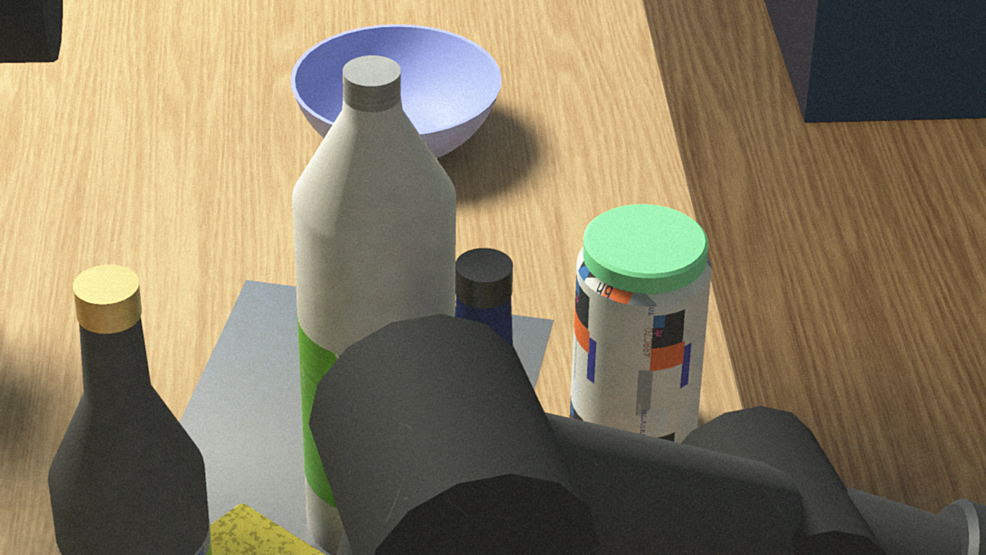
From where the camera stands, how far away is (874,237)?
10.578 feet

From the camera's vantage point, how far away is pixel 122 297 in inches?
40.61

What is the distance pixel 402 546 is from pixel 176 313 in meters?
0.89

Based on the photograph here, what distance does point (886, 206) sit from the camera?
3.29m

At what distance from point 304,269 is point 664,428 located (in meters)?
0.27

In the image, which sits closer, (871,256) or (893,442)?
(893,442)

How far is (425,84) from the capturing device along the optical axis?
171.8 cm

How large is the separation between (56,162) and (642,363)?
53.2cm

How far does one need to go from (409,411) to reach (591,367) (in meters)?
0.70

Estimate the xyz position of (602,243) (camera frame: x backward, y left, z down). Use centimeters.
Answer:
(-132.9, -6.4, -2.0)

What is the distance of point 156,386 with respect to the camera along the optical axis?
1453 millimetres

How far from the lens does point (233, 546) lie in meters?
1.30

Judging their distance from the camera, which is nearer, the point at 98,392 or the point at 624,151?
the point at 98,392

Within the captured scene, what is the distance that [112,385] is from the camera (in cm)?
105.6

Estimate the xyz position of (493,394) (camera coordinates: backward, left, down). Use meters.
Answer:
(-0.669, 0.000, 0.034)

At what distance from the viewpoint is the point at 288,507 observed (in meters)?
1.36

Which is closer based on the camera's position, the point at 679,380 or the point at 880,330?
the point at 679,380
